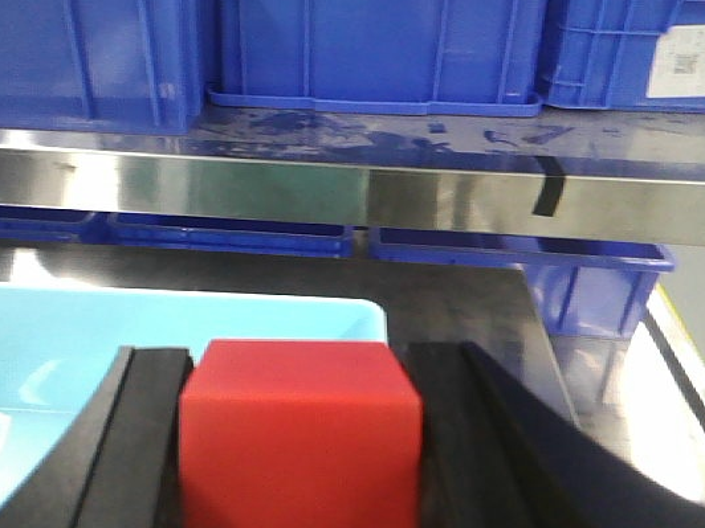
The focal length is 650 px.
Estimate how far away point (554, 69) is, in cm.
69.6
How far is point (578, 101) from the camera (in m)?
0.702
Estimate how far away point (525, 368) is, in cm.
48.8
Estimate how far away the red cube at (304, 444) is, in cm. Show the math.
Physical size ≈ 3.4 cm
Edge pixels: (179, 444), (422, 444)
Apparent size = 422 - 179 = 243 px
Distance from the camera = focal length * physical size / apparent size = 650 * 3.4 / 243 = 9.1 cm
